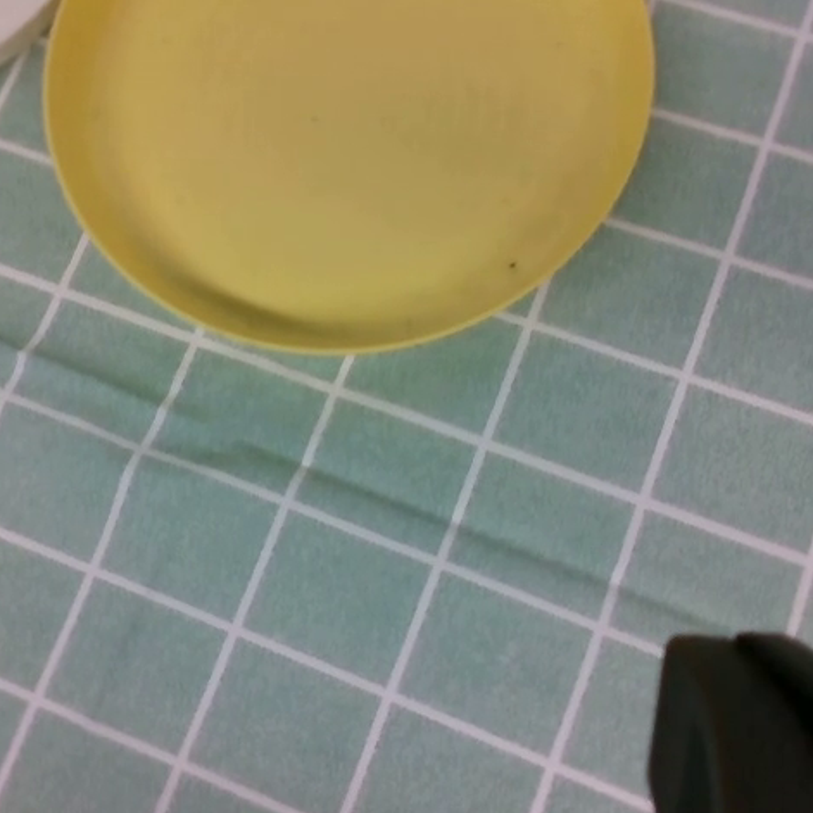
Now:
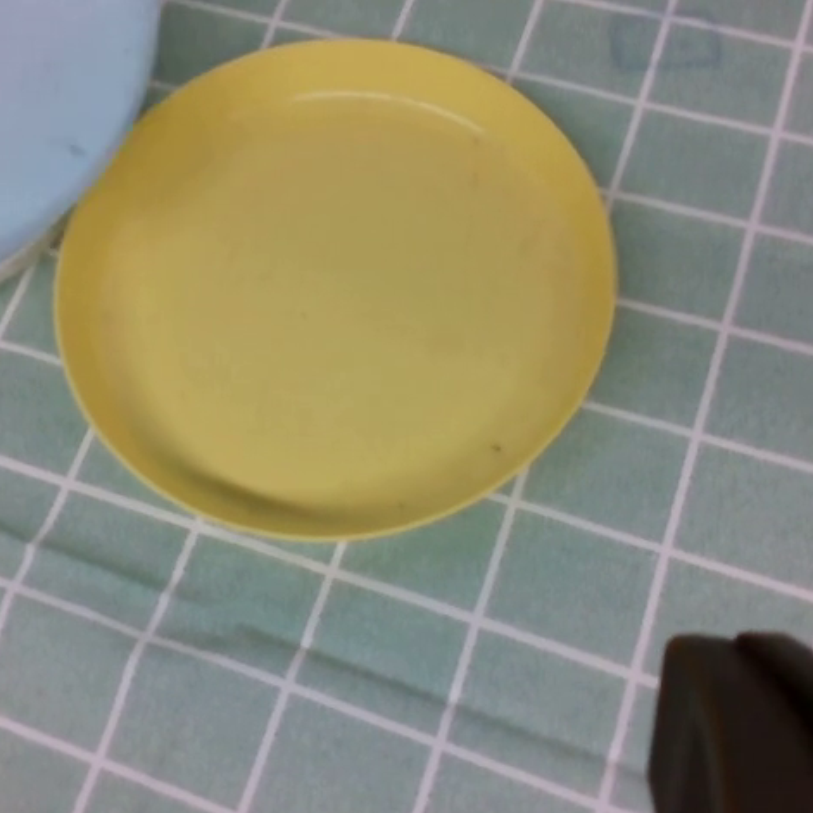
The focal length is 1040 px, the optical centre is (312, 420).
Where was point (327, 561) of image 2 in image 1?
[331, 380]
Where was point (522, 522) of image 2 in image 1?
[537, 344]
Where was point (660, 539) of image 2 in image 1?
[680, 365]
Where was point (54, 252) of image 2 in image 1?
[44, 41]
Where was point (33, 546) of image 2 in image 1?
[25, 354]
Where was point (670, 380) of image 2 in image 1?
[704, 199]
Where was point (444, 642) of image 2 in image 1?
[449, 464]
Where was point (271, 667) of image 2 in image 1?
[270, 484]
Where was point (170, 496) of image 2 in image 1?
[168, 304]
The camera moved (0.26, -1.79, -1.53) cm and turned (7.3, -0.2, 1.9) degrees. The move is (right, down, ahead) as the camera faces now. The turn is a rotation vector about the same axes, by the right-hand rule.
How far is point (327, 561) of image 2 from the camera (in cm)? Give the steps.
In image 1: (331, 380)
Lens distortion: small
Corrected for the turn = (331, 380) rotated by (-7.3, 0.2, -1.9) degrees = (336, 512)
Parallax in y = 512 - 561 = -49 px
Pixels from centre = 512 - 420 = 92 px
Depth = (focal length * move down - pixels from centre * move ahead) / parallax = (1040 * (-1.79) - 92 * (-1.53)) / (-49) = (-1861.6 - (-140.76)) / (-49) = -1720.84 / (-49) = 35.1 cm
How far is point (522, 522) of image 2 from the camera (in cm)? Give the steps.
In image 1: (537, 344)
Lens distortion: small
Corrected for the turn = (537, 344) rotated by (-7.3, 0.2, -1.9) degrees = (540, 469)
Parallax in y = 469 - 522 = -53 px
Pixels from centre = 469 - 420 = 49 px
Depth = (focal length * move down - pixels from centre * move ahead) / parallax = (1040 * (-1.79) - 49 * (-1.53)) / (-53) = (-1861.6 - (-74.97)) / (-53) = -1786.63 / (-53) = 33.7 cm
